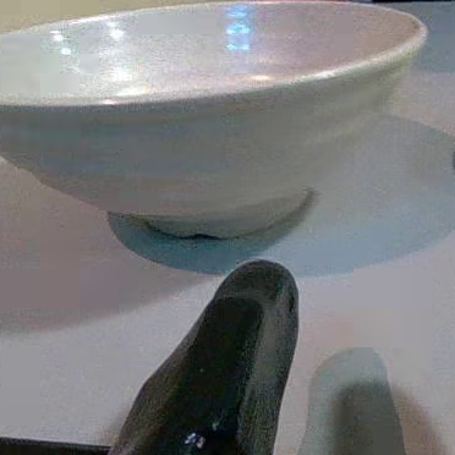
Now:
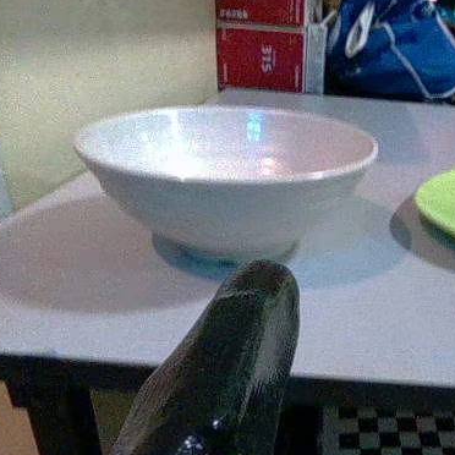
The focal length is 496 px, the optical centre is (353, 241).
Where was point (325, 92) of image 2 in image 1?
out of view
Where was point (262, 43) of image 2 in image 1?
out of view
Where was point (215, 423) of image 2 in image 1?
on the gripper
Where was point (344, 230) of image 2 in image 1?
[382, 171]
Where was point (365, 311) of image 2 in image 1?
[406, 314]
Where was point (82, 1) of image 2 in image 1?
out of view
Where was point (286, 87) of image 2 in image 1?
out of view
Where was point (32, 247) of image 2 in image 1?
out of view
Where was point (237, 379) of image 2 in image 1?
on the gripper
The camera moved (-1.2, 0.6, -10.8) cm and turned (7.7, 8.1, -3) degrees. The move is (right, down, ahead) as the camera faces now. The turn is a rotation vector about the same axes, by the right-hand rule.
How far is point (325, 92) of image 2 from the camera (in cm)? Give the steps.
Same point in image 1: out of view, so can't triangulate
Depth ≈ 96.4 cm
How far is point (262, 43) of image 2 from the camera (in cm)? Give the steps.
Same point in image 1: out of view, so can't triangulate
Depth ≈ 87.4 cm
